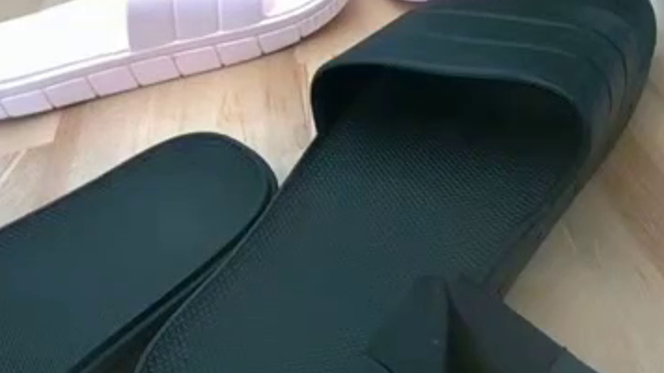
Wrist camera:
### Where, right or left, would the black slide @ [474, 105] be in a left-right mirrored copy of the picture?
Left.

### Scanning this image right to left, as in Arabic, would you reach the black slide before or after the centre?
Before.

